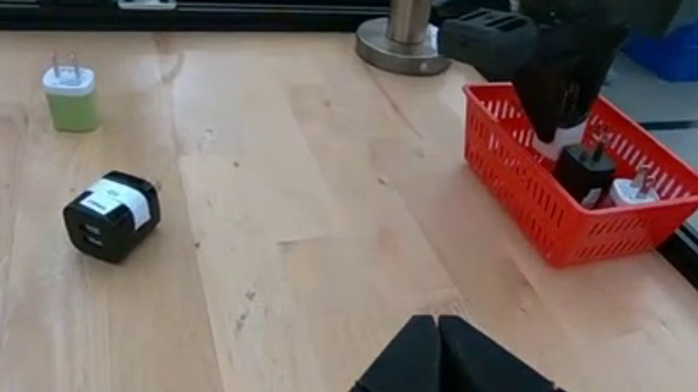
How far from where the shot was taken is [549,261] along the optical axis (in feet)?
1.16

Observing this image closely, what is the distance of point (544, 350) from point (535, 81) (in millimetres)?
171

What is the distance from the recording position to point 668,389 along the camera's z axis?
0.937 ft

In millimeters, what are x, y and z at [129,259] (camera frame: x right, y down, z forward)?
(-121, 35, 317)

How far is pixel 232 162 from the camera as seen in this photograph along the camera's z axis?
402mm

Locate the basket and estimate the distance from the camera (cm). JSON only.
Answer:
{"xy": [519, 167], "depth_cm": 36.1}

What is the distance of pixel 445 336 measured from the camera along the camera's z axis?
0.09 meters

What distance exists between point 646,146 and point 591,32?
0.325 ft

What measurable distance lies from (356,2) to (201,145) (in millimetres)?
303

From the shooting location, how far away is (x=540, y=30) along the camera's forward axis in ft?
1.12

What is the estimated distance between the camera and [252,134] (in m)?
0.43

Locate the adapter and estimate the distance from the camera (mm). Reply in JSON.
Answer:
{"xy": [584, 167], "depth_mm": 379}

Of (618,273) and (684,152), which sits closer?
(618,273)

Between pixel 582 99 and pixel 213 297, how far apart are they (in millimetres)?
279

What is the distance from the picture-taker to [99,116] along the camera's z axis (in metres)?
0.43

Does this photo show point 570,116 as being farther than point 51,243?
Yes

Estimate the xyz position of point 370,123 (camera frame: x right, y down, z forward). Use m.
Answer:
(0.018, -0.058, 0.468)

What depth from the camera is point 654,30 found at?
12.12 inches

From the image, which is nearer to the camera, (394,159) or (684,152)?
(394,159)
